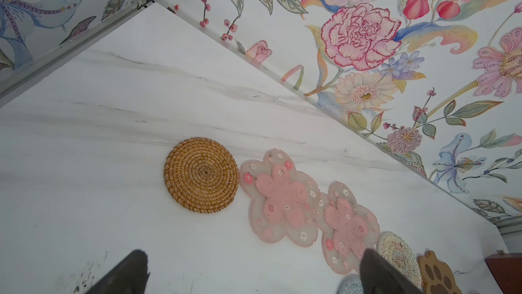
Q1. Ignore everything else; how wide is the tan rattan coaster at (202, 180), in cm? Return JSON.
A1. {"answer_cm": 10.5}

